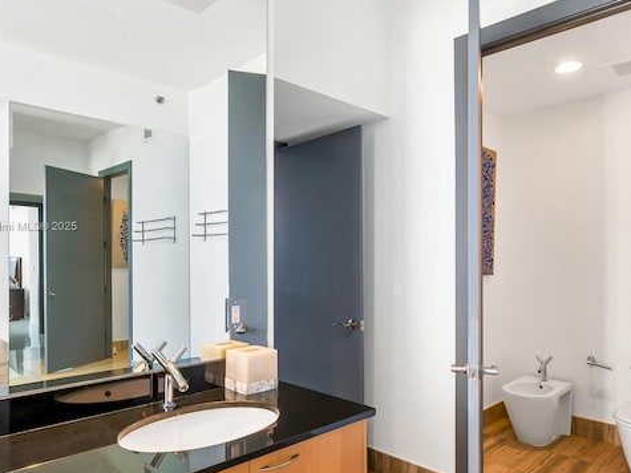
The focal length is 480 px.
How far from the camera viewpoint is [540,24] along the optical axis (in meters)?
1.98

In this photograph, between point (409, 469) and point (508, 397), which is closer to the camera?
point (409, 469)

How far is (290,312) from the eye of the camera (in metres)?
3.06

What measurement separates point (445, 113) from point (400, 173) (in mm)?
386

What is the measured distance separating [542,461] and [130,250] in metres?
2.71

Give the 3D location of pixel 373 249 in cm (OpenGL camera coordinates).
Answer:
(33, -7, -270)

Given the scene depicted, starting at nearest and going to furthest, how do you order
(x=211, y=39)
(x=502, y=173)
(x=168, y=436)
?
(x=168, y=436) → (x=211, y=39) → (x=502, y=173)

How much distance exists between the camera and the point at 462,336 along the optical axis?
2.23 metres

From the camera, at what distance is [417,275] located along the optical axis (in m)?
2.46

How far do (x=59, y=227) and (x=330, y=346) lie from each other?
1.77 m

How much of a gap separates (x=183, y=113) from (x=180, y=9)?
1.13 feet

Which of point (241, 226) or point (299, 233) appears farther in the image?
point (299, 233)

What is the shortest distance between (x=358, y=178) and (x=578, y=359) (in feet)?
6.96

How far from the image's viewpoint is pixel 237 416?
148 cm

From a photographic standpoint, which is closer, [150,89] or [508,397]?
[150,89]

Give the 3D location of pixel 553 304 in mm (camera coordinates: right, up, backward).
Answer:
(1735, -498, -3478)

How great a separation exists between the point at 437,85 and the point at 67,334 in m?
1.93

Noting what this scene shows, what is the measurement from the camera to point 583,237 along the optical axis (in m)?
3.34

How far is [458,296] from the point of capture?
7.39 ft

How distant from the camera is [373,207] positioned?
8.84ft

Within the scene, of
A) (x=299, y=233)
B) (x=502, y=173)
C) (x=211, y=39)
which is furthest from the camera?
(x=502, y=173)

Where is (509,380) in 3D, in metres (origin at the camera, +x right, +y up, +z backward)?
(1.47, -1.09, -3.62)

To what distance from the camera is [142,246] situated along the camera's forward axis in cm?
157
